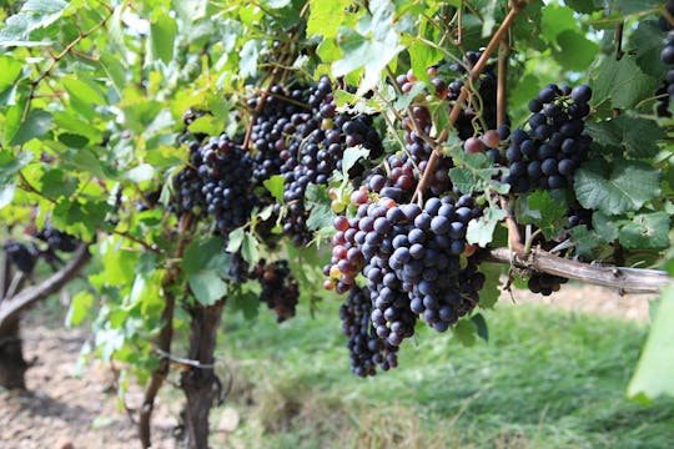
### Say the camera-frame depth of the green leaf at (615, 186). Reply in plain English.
The image puts the green leaf at (615, 186) at a depth of 26.1 in.

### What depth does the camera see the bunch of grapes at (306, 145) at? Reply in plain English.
The image puts the bunch of grapes at (306, 145) at a depth of 35.5 in.

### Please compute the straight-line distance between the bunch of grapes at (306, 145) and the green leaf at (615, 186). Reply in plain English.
As the crow flies, the bunch of grapes at (306, 145) to the green leaf at (615, 186) is 13.3 in.

